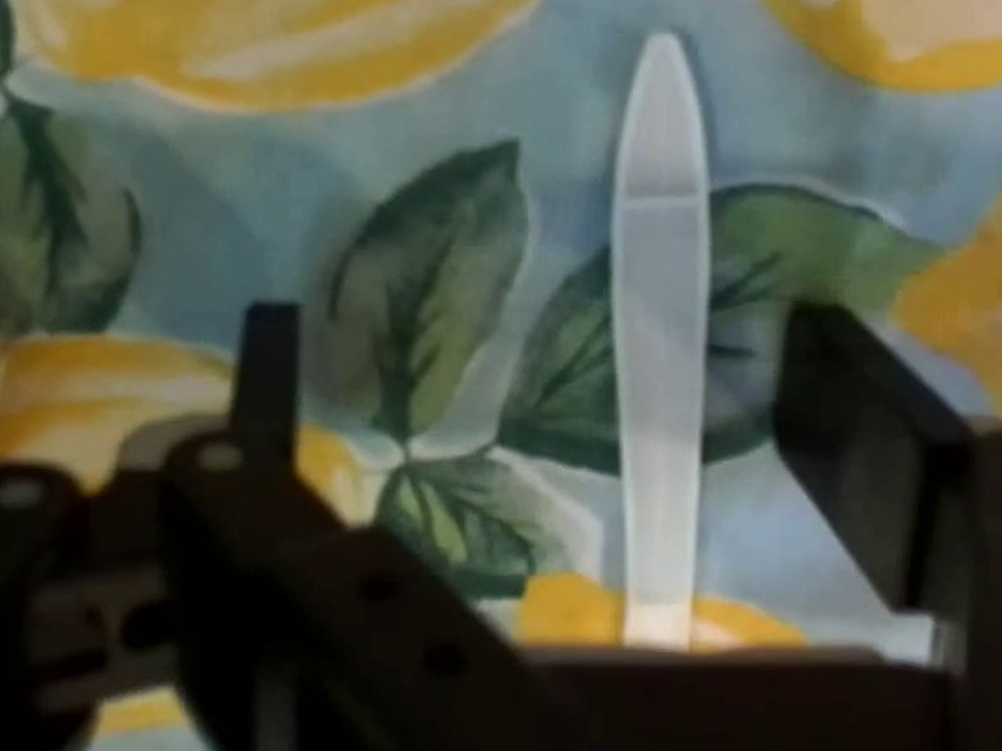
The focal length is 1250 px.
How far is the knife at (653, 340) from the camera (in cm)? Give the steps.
Actual size ≈ 1.2 cm
Endpoints: (613, 340), (707, 340)
Size in the image = 707 − 613 = 94 px
Distance from the camera = focal length × actual size / size in the image = 1250 × 1.2 / 94 = 16.0 cm
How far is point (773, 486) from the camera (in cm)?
16.9
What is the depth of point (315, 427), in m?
0.172
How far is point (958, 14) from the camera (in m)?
0.149
